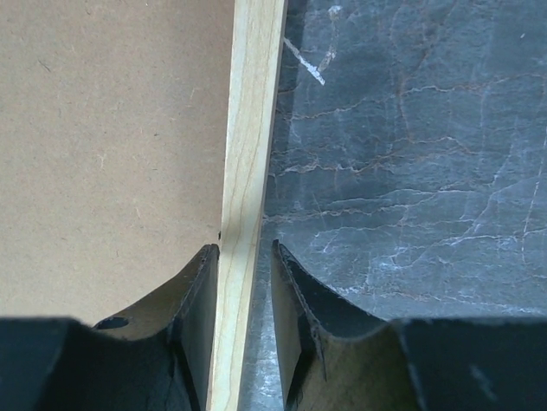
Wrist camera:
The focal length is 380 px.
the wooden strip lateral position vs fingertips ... 0.3 centimetres right
